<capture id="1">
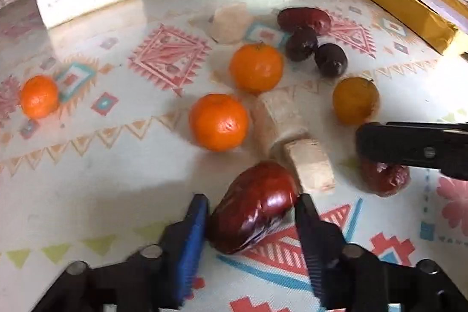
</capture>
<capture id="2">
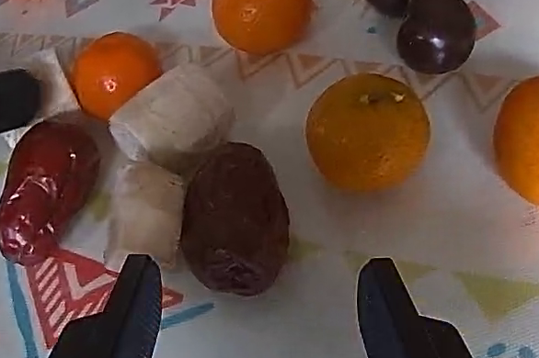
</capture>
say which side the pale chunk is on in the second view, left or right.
left

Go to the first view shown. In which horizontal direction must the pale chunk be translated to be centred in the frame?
left

